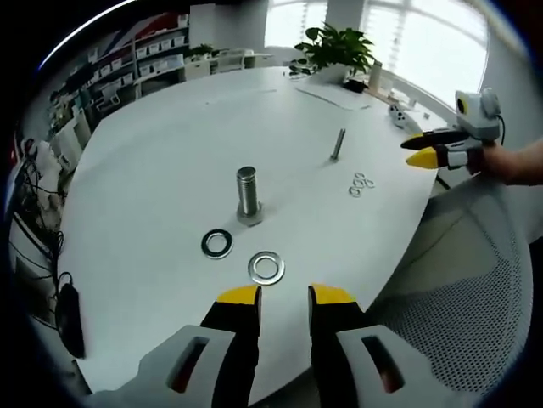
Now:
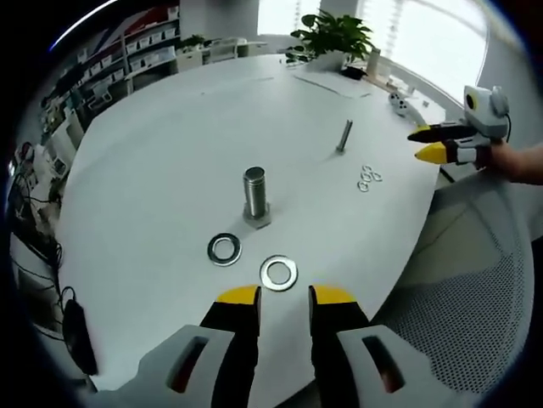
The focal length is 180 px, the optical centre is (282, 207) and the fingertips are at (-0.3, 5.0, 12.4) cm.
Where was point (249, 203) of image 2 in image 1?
[242, 201]
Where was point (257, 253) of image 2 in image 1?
[247, 249]
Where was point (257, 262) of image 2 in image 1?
[247, 257]
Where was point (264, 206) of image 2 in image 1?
[255, 204]
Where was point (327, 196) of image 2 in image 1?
[319, 200]
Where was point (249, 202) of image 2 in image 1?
[242, 200]
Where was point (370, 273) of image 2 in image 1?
[360, 275]
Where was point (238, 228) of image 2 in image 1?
[231, 225]
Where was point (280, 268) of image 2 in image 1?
[268, 263]
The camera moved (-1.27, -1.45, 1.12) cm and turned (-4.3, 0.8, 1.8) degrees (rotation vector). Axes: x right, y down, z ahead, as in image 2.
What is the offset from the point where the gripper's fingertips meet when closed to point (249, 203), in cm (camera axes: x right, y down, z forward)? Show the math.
In image 1: (242, 201)
Lens distortion: small
Corrected for the turn = (242, 201) rotated by (4.3, -0.8, -1.8) degrees = (239, 189)
Parallax in y = 189 - 203 = -14 px
Pixels from centre = 189 - 207 = -18 px
Depth = (focal length * move down - pixels from centre * move ahead) / parallax = (180 * (-1.45) - (-18) * 1.12) / (-14) = (-261 - (-20.16)) / (-14) = -240.84 / (-14) = 17.2 cm
Right of the camera = (x - centre x) * depth / focal length = (249 - 282) * 17.2 / 180 = -3.2 cm
Down from the camera = (y - centre y) * depth / focal length = (203 - 207) * 17.2 / 180 = -0.4 cm
From the fingertips = (right, down, depth) - fingertips = (-3.2, -0.4, 17.2) - (-0.3, 5.0, 12.4) = (-2.9, -5.4, 4.8) cm
Between the fingers? no
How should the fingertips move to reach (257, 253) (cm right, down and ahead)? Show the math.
In image 1: (247, 249)
Lens distortion: small
Corrected for the turn = (247, 249) rotated by (4.3, -0.8, -1.8) degrees = (246, 236)
Parallax in y = 236 - 253 = -17 px
Pixels from centre = 236 - 207 = 29 px
Depth = (focal length * move down - pixels from centre * move ahead) / parallax = (180 * (-1.45) - 29 * 1.12) / (-17) = (-261 - 32.48) / (-17) = -293.48 / (-17) = 17.3 cm
Right of the camera ~ -2.4 cm
Down from the camera ~ 4.6 cm
From the fingertips = (right, down, depth) - fingertips = (-2.4, 4.6, 17.3) - (-0.3, 5.0, 12.4) = (-2.1, -0.4, 4.9) cm
Between the fingers? no
